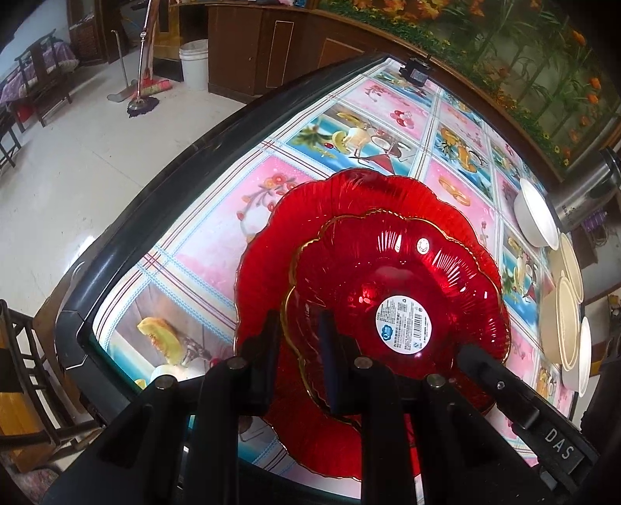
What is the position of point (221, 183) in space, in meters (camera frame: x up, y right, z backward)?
(0.056, -0.073, -0.182)

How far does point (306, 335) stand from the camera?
12.1 centimetres

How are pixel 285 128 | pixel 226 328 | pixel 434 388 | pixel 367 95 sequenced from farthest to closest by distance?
pixel 367 95 > pixel 285 128 > pixel 226 328 > pixel 434 388

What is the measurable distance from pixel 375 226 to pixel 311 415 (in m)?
0.123

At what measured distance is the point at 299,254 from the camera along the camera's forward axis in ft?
0.439

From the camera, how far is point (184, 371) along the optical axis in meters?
0.118

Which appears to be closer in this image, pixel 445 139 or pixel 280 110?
pixel 280 110

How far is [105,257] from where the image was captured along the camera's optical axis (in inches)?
5.16

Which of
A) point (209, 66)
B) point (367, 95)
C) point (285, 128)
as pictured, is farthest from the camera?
point (209, 66)

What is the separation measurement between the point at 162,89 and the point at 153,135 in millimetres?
626

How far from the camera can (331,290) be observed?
0.147 metres

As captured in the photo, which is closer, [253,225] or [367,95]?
[253,225]

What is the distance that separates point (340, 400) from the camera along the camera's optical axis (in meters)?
0.066

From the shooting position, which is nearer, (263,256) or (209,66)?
(263,256)

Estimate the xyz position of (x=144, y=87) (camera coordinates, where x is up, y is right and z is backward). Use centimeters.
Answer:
(132.7, -129.3, -121.8)

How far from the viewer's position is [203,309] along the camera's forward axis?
5.46 inches

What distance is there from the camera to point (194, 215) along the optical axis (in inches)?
6.50

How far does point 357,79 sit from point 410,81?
0.592 feet

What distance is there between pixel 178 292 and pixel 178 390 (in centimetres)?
8.8

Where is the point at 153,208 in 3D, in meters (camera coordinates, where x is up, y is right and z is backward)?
(0.035, -0.124, -0.159)

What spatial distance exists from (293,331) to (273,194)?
4.50 inches

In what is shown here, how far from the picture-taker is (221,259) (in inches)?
6.17

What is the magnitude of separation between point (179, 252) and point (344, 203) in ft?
0.387
